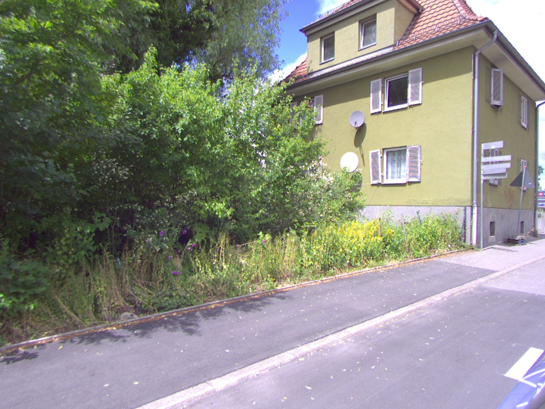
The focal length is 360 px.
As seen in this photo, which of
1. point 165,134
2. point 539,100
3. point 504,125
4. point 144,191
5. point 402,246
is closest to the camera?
point 165,134

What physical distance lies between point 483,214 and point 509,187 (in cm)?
349

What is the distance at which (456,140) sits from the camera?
12741 mm

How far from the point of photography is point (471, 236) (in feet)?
40.7

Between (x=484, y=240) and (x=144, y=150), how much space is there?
1123 centimetres

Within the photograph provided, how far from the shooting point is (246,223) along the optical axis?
27.1ft

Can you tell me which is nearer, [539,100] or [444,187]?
[444,187]

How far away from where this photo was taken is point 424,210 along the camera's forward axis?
1347cm

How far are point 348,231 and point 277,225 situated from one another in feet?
5.89

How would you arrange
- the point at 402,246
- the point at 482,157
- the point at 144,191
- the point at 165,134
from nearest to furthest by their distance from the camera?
the point at 165,134 → the point at 144,191 → the point at 402,246 → the point at 482,157

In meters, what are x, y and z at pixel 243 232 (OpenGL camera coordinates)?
(-0.59, -0.54, -7.14)

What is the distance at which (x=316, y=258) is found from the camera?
7.25 meters

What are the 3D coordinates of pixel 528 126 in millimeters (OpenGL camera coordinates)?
(11518, 3385, -17309)

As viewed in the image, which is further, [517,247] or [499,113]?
[499,113]

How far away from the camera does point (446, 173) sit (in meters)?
13.0

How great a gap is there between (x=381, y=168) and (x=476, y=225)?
384cm

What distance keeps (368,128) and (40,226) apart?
13.0 m

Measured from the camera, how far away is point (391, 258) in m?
9.06

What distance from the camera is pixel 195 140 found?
248 inches

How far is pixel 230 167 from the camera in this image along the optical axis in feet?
22.8

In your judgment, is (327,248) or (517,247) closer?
(327,248)

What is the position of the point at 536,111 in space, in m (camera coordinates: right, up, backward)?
(12.54, 4.26, -18.31)

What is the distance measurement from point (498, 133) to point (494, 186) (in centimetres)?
197
